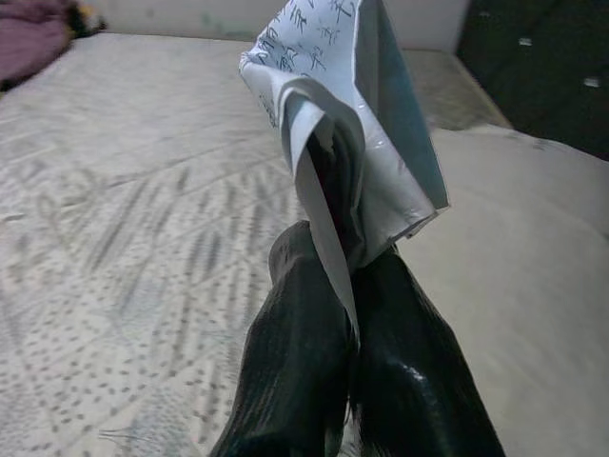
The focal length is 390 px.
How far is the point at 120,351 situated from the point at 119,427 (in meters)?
0.087

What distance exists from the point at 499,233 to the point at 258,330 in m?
0.407

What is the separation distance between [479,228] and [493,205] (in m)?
0.047

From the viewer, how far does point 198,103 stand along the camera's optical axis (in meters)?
0.928

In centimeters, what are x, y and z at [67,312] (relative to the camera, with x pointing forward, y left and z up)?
(49.1, 30.0, -11.1)

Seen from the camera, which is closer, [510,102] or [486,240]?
[486,240]

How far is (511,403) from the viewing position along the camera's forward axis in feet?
0.961

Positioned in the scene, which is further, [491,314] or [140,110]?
[140,110]

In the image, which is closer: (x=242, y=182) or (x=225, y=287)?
(x=225, y=287)

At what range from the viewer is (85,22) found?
47.93 inches

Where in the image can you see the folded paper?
(356,125)

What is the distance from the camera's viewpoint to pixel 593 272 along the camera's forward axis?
371 mm

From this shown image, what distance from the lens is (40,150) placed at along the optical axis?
76.2 centimetres

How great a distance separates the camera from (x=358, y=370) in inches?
2.39

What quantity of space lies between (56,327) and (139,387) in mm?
145

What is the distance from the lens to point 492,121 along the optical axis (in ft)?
2.991

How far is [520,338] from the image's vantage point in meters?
0.323

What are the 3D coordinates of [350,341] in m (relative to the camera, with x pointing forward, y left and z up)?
(0.060, -0.007, -0.018)
